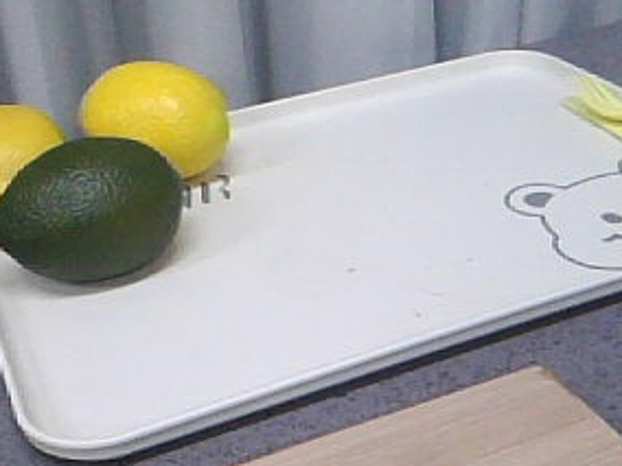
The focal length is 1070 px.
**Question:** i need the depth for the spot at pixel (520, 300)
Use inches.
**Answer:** 18.1 inches.

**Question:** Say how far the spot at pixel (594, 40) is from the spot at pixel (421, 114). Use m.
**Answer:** 0.176 metres.

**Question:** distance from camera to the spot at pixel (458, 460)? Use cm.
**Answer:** 35.7 centimetres.

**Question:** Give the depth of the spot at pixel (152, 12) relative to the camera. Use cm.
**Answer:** 65.1 centimetres.

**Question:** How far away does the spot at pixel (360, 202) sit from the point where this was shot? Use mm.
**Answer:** 549 millimetres.

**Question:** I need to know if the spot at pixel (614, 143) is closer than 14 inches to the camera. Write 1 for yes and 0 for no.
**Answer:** 0

